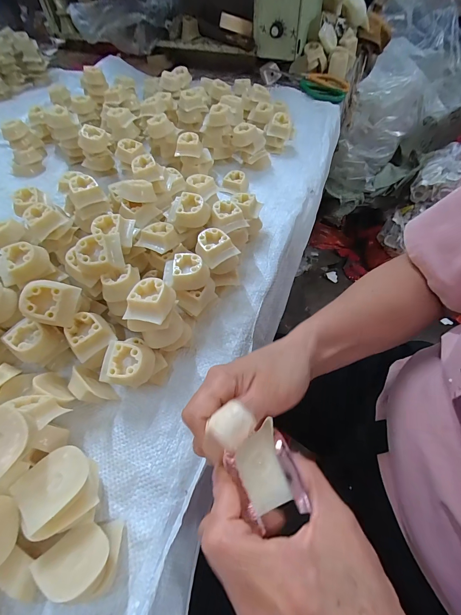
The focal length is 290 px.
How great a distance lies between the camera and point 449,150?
1.11 m

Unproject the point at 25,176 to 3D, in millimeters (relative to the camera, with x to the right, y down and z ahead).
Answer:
(-356, -228, 508)

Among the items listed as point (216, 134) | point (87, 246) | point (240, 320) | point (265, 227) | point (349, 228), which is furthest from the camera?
point (349, 228)

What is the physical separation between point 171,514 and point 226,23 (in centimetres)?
89.6

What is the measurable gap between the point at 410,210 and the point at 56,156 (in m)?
1.17

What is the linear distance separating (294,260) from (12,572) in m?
0.43

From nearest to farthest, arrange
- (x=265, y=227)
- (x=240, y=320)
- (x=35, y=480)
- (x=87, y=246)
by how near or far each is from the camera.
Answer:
(x=35, y=480)
(x=87, y=246)
(x=240, y=320)
(x=265, y=227)

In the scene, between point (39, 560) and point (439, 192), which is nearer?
point (39, 560)

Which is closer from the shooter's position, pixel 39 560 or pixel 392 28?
pixel 39 560

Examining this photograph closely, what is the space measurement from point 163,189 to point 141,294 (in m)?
0.18

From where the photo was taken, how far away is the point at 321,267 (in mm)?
1301

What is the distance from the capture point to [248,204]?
37.1cm

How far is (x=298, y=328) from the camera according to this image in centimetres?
24.3

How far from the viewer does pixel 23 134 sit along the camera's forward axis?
1.631 ft

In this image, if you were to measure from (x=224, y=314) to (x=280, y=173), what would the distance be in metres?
0.29

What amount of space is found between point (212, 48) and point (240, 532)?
91.7 cm

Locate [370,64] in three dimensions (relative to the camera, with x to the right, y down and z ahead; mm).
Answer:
(467, -808, 977)

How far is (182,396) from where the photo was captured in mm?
283

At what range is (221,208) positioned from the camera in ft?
1.16

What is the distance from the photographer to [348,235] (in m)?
1.30

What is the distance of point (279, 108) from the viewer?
55.1 centimetres

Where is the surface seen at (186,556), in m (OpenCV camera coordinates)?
(-0.036, 0.204, 0.240)

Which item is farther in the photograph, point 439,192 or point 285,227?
point 439,192
